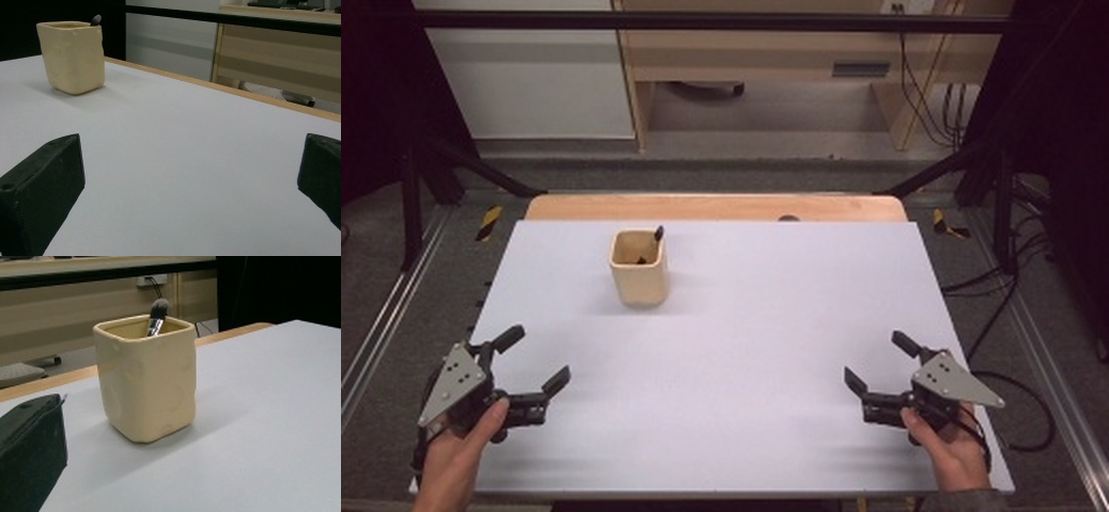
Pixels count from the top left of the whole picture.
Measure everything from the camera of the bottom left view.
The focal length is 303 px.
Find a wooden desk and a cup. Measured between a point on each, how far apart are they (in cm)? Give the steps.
Wooden desk: pixel (41, 297), depth ≈ 133.5 cm
Cup: pixel (146, 379), depth ≈ 26.5 cm
Offset across the image ≈ 69.5 cm
Depth offset = 133.5 − 26.5 = 107.0 cm
Distance = √(offset across the image² + depth offset²) = √(69.5² + 107.0²) = 127.6 cm
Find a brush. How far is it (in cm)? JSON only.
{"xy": [156, 317], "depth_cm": 32.2}
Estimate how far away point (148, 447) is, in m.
0.300
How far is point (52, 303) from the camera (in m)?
1.374
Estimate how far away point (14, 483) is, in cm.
6.5
